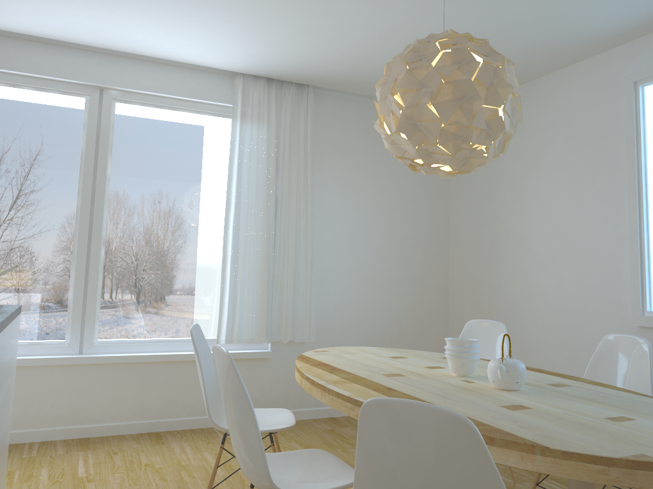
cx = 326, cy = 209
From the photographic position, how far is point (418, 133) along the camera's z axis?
2.29 metres

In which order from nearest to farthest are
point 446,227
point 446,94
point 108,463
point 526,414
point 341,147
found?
1. point 526,414
2. point 446,94
3. point 108,463
4. point 341,147
5. point 446,227

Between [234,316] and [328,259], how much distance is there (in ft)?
3.03

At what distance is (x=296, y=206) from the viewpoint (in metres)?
4.55

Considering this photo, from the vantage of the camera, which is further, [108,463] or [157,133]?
[157,133]

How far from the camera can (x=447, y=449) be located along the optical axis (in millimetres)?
1102

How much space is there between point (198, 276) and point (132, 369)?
0.80 meters

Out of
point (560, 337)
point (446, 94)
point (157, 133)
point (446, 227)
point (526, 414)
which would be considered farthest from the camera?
point (446, 227)

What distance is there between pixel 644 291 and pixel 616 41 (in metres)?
1.60

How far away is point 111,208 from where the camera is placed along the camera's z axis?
4.12 m

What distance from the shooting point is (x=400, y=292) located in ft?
16.2

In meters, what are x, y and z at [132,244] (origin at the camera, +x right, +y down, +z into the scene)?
(-1.43, 0.26, 4.16)

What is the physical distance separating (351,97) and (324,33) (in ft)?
4.28

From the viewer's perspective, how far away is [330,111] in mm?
4831

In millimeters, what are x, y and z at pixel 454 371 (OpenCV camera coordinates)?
(559, 708, 2454)

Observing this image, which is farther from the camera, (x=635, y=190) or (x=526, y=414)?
(x=635, y=190)

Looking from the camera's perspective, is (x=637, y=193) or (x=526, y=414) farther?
(x=637, y=193)

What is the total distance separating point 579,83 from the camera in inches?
157

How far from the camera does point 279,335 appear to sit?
437cm

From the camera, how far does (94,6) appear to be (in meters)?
3.38

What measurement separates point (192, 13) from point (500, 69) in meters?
2.03

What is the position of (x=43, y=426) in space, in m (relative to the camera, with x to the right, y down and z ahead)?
(-1.87, 1.44, 3.73)

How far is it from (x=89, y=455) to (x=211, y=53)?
277 centimetres
